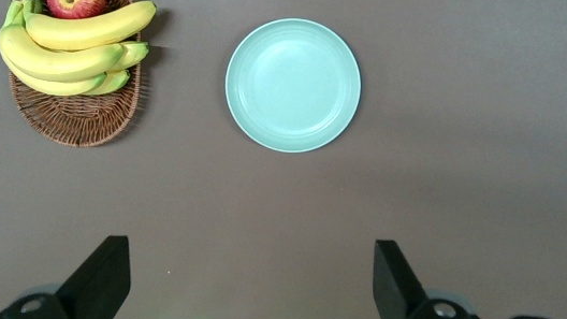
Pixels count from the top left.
If the image is split into two equal columns numbered 0 and 1 from the right, which holds the brown wicker basket at x=77, y=121, column 1 or column 0?
Options: column 1 | column 0
column 1
Of the two upright gridlines in a rule-of-thirds overlay, which one, left or right, is closer to the brown wicker basket at x=77, y=121?
Options: right | left
left
